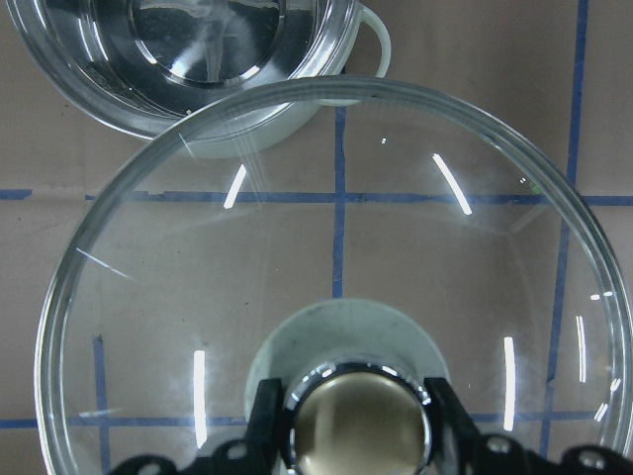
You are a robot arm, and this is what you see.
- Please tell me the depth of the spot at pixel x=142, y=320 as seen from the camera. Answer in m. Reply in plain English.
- Approximately 0.447 meters.
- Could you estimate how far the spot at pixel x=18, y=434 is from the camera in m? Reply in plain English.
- Roughly 0.485 meters from the viewpoint.
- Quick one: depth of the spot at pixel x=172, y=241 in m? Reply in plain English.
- 0.447 meters or so.
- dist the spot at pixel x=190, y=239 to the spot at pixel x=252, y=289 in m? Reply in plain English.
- Around 0.079 meters, point to point.
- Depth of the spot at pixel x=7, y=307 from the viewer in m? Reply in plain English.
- Close to 0.466 meters.
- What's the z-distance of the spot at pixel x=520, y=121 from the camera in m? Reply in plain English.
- The depth is 0.464 meters.
